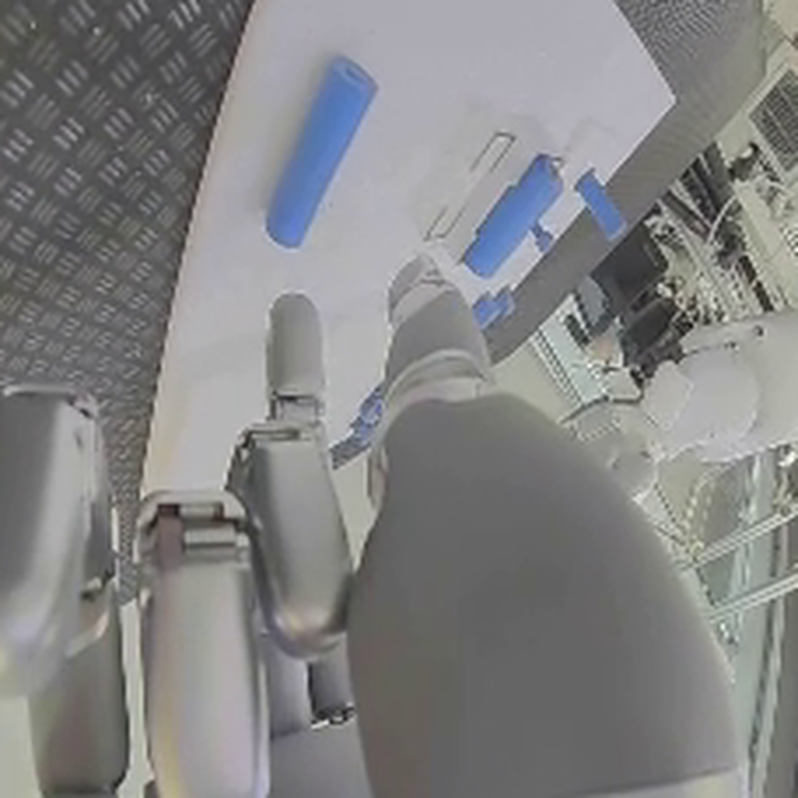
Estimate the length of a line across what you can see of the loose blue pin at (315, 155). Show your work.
Physical size ~ 5.6 cm
Edges: (277, 240), (356, 65)
Size in pixels = sqrt((356 - 277)**2 + (240 - 65)**2) = 192 px
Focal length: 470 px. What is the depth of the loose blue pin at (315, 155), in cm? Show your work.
Distance = focal length * physical size / size in pixels = 470 * 5.6 / 192 = 13.7 cm
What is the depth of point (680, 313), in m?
1.391
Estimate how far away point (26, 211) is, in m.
0.099
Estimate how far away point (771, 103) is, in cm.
146.6
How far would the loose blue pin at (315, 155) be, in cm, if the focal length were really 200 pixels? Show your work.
Distance = focal length * physical size / size in pixels = 200 * 5.6 / 192 = 5.8 cm
